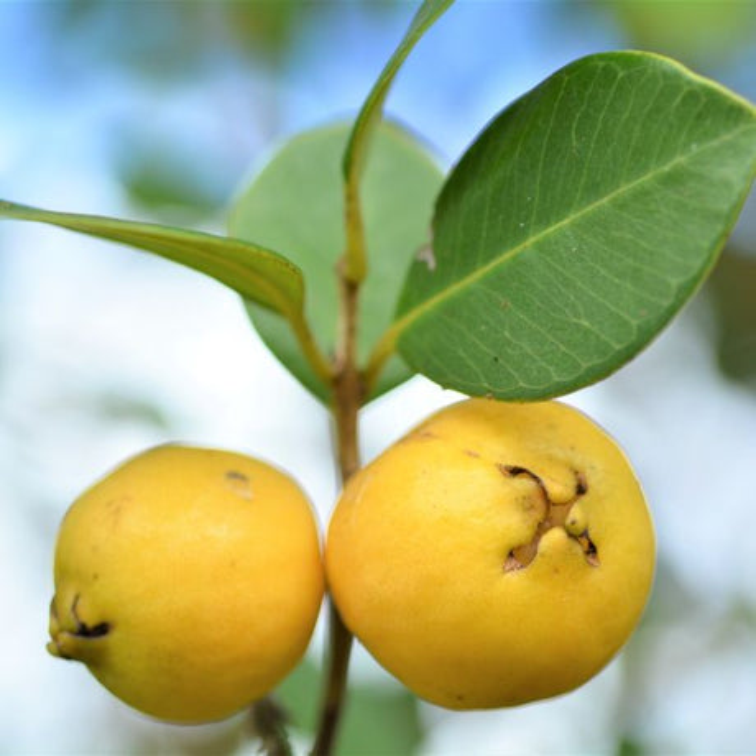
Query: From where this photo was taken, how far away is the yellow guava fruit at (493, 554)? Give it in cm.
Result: 18.7 centimetres
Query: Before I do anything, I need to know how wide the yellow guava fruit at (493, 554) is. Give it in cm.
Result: 3.3 centimetres
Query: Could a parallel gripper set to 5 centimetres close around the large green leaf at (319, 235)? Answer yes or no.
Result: yes
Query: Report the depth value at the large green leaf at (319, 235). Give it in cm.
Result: 25.3 centimetres
